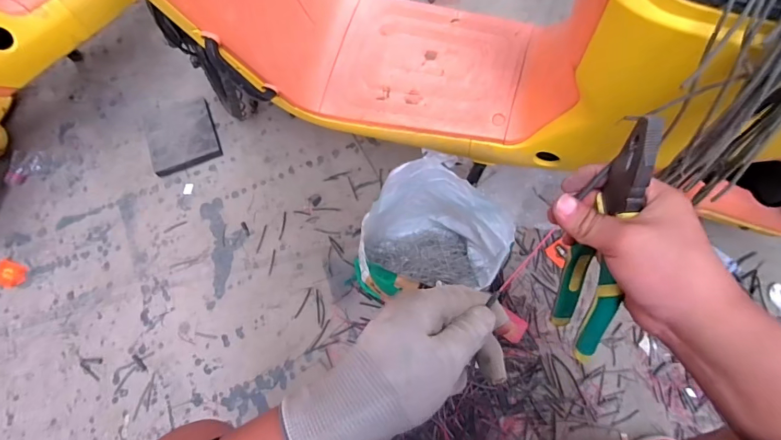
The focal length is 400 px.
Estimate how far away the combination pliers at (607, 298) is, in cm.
31.1
